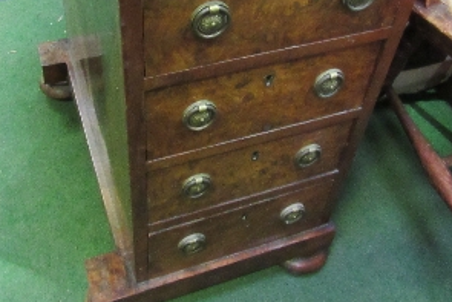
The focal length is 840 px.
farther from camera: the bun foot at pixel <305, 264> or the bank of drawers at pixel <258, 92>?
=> The bun foot.
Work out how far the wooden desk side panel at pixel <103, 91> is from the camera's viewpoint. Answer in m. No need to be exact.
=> Approx. 1.4 m.
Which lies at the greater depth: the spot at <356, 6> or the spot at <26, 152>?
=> The spot at <26, 152>.
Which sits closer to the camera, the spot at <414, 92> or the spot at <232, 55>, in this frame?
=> The spot at <232, 55>.
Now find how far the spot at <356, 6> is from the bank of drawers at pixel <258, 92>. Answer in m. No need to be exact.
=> Approx. 0.2 m.
